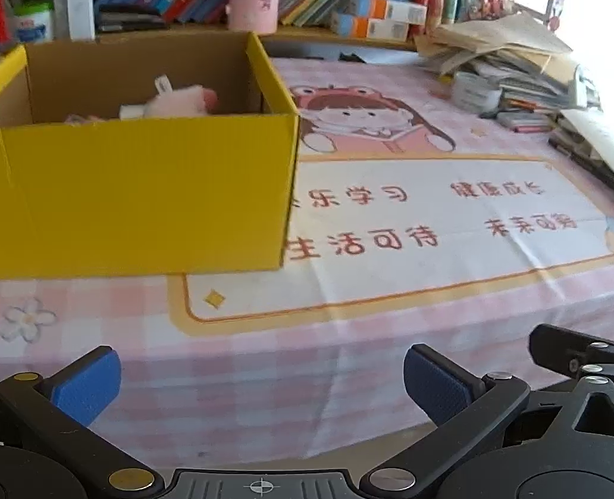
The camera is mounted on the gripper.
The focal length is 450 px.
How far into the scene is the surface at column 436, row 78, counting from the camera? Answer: 30.1 inches.
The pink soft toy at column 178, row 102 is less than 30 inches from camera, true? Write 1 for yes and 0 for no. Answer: 1
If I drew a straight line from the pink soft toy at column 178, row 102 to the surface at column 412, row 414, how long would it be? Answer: 13.3 inches.
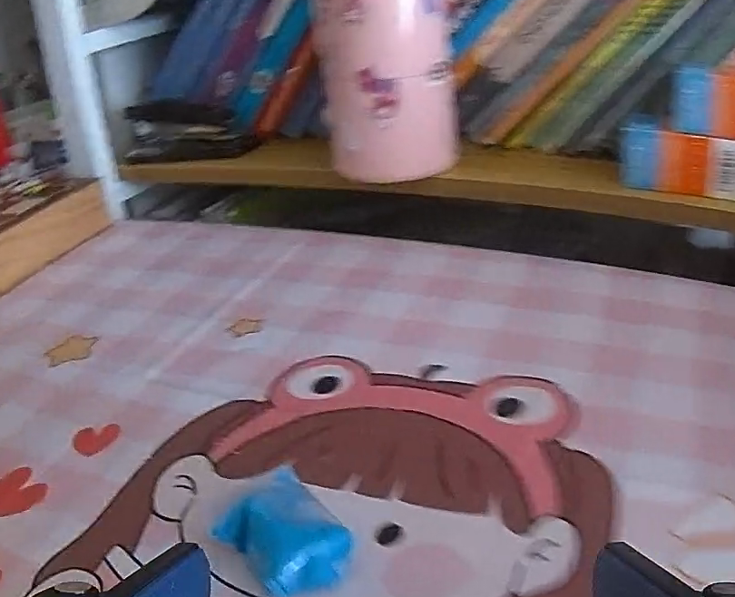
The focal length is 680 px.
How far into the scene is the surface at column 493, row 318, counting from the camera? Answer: 14.2 inches.
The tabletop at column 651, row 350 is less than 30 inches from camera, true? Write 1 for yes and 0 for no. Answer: 1
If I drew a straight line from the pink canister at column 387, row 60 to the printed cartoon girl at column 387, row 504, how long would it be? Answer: 11.2 inches.
